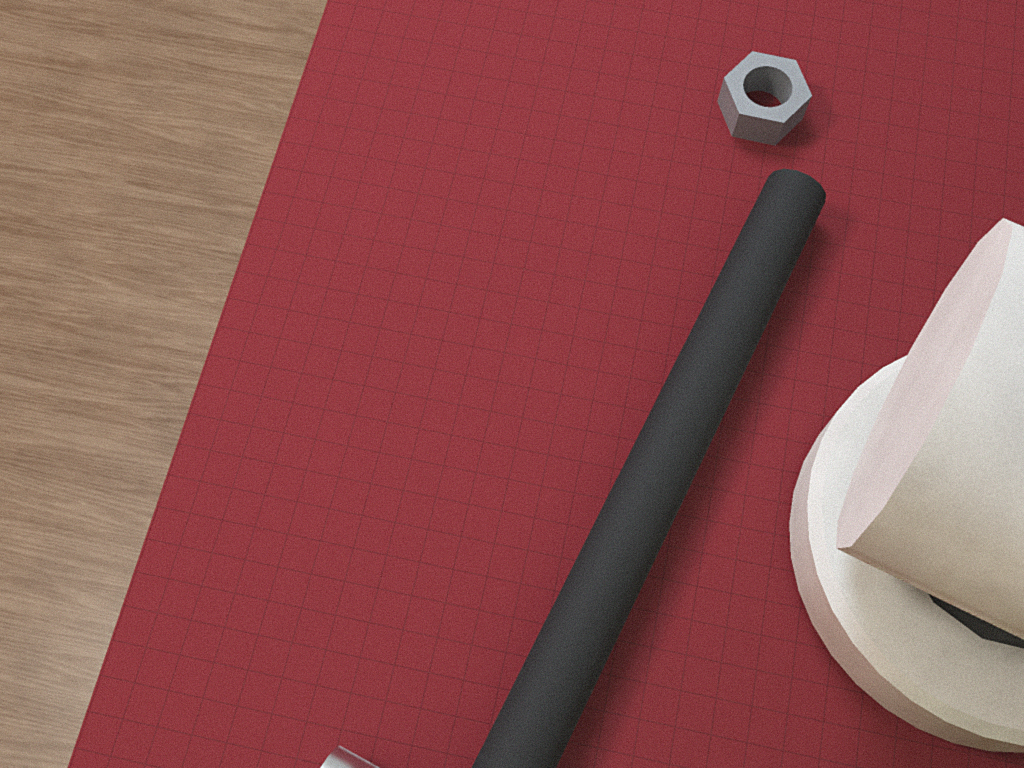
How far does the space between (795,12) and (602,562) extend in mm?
273

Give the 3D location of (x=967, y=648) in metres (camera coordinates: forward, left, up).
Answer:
(0.371, -0.149, -0.086)

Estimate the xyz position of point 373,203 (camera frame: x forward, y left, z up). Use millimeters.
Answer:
(471, 57, 75)

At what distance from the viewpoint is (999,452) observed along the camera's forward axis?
0.931 ft

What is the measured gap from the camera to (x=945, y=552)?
30.2 centimetres

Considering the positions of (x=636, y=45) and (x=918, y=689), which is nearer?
(x=918, y=689)

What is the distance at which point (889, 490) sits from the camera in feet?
0.995

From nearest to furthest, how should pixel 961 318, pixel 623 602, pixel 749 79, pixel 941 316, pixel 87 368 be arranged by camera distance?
1. pixel 961 318
2. pixel 941 316
3. pixel 623 602
4. pixel 749 79
5. pixel 87 368

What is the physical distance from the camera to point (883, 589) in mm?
378

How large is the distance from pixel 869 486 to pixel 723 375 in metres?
0.091

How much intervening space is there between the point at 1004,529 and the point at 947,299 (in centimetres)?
9.6

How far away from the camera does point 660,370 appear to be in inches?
17.48

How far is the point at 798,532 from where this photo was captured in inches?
15.87

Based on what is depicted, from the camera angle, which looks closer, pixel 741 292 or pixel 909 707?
pixel 909 707

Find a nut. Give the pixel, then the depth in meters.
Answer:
(771, 81), 0.484 meters

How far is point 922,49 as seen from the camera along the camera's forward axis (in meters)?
0.500

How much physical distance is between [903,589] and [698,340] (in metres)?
0.114

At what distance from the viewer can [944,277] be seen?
1.506 ft
